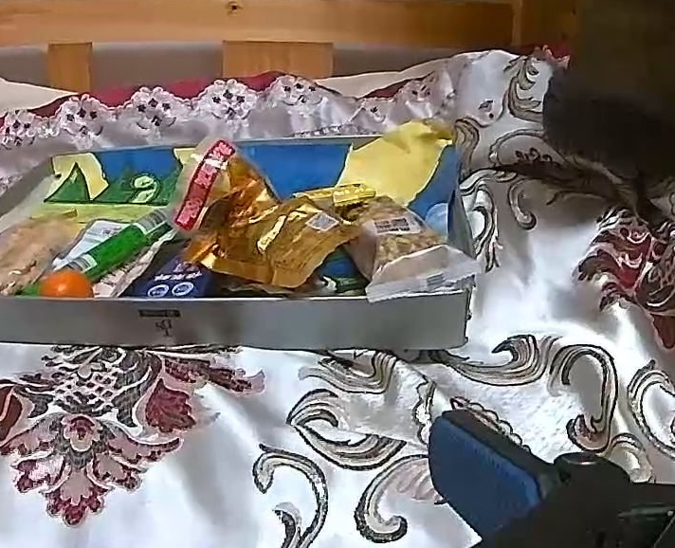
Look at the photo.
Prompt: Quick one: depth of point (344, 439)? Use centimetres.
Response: 30.7 cm

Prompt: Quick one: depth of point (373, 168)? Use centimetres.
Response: 56.5 cm

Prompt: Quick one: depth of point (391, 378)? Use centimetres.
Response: 34.6 cm

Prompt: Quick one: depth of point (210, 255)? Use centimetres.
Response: 41.7 cm

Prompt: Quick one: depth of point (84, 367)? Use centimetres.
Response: 32.9 cm

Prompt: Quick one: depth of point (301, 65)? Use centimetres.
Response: 73.1 cm

